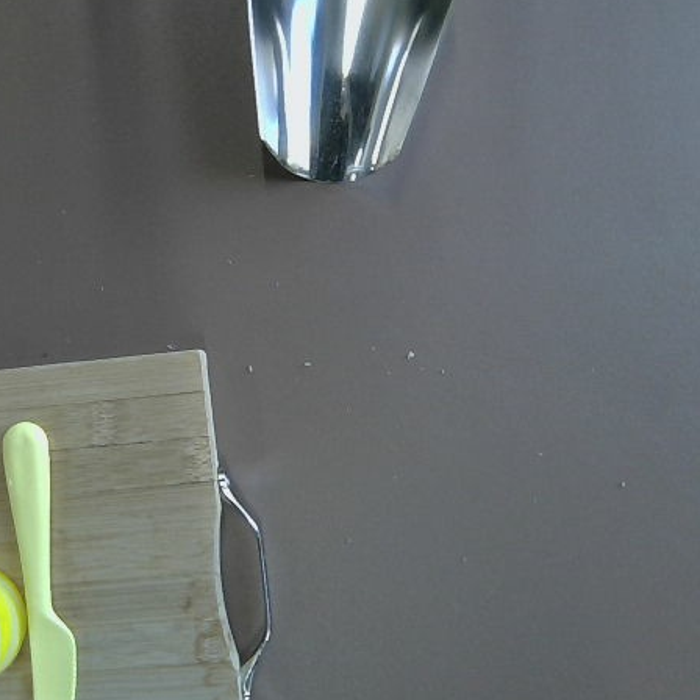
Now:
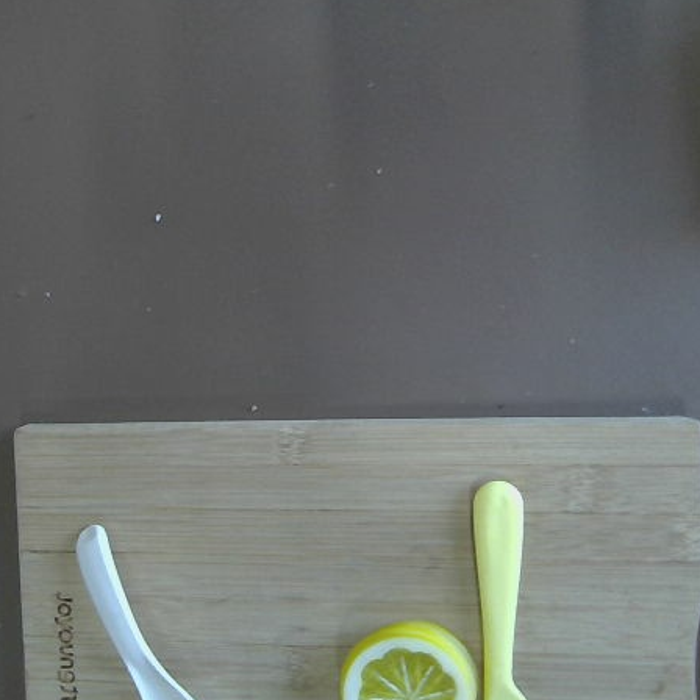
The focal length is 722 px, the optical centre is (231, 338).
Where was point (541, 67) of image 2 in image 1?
[50, 39]
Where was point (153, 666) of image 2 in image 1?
out of view
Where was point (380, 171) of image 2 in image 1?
out of view
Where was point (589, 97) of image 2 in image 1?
[94, 64]
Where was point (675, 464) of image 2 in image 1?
[181, 392]
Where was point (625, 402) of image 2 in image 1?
[151, 341]
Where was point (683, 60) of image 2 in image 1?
[172, 24]
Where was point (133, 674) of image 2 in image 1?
out of view
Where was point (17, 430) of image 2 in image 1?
out of view
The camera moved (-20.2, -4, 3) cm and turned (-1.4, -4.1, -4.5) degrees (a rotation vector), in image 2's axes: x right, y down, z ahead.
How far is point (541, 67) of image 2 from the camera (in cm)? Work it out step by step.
Same point in image 1: (50, 39)
Lens distortion: small
Without the rotation = (50, 39) rotated by (1.4, 4.1, 4.5) degrees = (127, 11)
Shift in x = 127 - 541 = -414 px
Pixels from centre = 127 - 231 = -104 px
Depth = (focal length × move right - pixels from centre × move ahead) / shift = (722 × (-20.2) - (-104) × 3) / (-414) = (-14584.4 - (-312)) / (-414) = -14272.4 / (-414) = 34.5 cm
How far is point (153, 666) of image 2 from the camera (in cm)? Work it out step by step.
Same point in image 1: out of view, so can't triangulate
Depth by eye ≈ 34.7 cm
